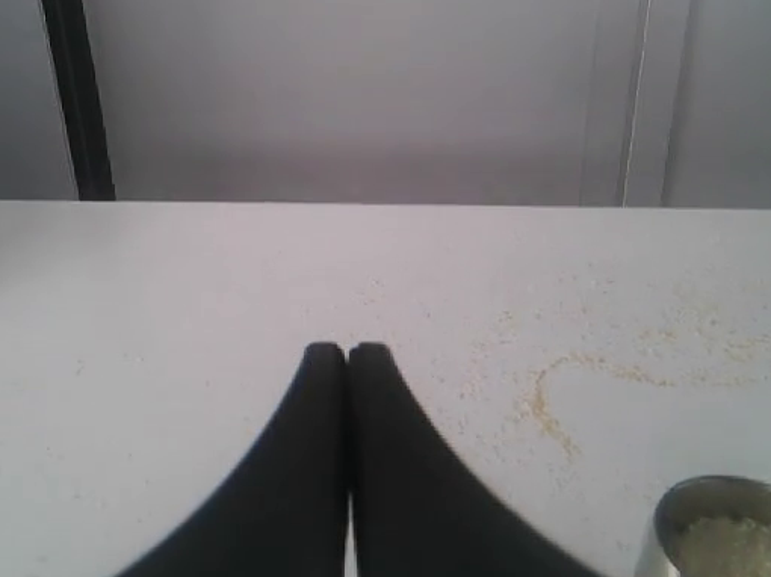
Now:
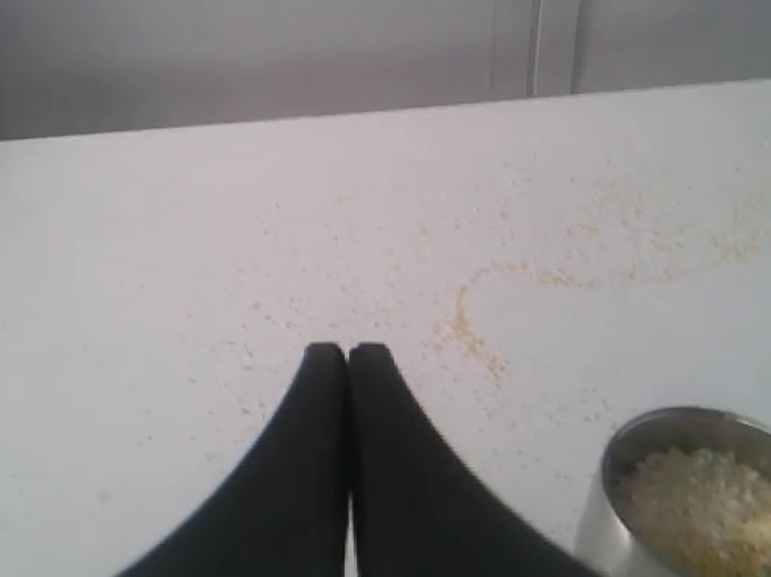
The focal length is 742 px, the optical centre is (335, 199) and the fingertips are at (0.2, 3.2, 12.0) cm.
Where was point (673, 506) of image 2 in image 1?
[716, 560]
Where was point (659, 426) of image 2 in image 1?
[709, 494]
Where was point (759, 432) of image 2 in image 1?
out of view
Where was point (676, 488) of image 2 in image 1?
[721, 548]
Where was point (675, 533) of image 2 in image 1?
out of view
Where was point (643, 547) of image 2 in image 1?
out of view
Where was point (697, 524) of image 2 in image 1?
[736, 576]
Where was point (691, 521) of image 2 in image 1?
[731, 573]
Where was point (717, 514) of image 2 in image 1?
[754, 571]
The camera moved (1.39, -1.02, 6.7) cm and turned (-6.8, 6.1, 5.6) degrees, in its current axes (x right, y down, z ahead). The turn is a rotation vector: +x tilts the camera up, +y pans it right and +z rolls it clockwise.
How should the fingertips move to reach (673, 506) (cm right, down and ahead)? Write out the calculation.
Same point in image 1: (716, 560)
Lens distortion: small
With the camera's turn undone = (716, 560) rotated by (6.8, -6.1, -5.6) degrees = (633, 412)
Shift in y = 412 - 506 = -94 px
Pixels from centre = 412 - 199 = 213 px
Depth = (focal length × move down - pixels from centre × move ahead) / shift = (742 × (-1.02) - 213 × 6.7) / (-94) = (-756.84 - 1427.1) / (-94) = -2183.94 / (-94) = 23.2 cm
Right of the camera ≈ 10.5 cm
Down from the camera ≈ 9.5 cm
From the fingertips = (right, down, depth) - fingertips = (10.5, 9.5, 23.2) - (0.2, 3.2, 12.0) = (10.3, 6.3, 11.2) cm
Is that point where the fingertips would close? no
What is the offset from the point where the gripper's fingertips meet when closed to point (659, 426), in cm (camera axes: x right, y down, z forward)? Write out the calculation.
Same point in image 1: (709, 494)
Lens distortion: small
With the camera's turn undone = (709, 494) rotated by (6.8, -6.1, -5.6) degrees = (624, 355)
Shift in y = 355 - 426 = -71 px
Pixels from centre = 355 - 199 = 156 px
Depth = (focal length × move down - pixels from centre × move ahead) / shift = (742 × (-1.02) - 156 × 6.7) / (-71) = (-756.84 - 1045.2) / (-71) = -1802.04 / (-71) = 25.4 cm
Right of the camera ≈ 11.0 cm
Down from the camera ≈ 7.7 cm
From the fingertips = (right, down, depth) - fingertips = (11.0, 7.7, 25.4) - (0.2, 3.2, 12.0) = (10.8, 4.5, 13.4) cm
Is that point where the fingertips would close? no
